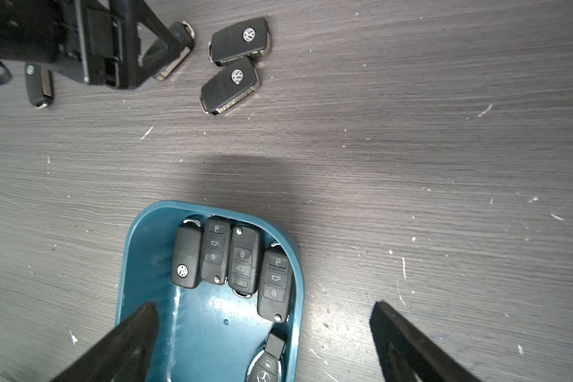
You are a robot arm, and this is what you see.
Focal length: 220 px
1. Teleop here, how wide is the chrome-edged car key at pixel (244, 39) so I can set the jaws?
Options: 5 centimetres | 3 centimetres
3 centimetres
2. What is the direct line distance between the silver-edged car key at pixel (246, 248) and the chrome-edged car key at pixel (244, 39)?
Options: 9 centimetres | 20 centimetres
20 centimetres
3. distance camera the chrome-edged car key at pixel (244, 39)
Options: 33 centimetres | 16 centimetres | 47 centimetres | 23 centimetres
23 centimetres
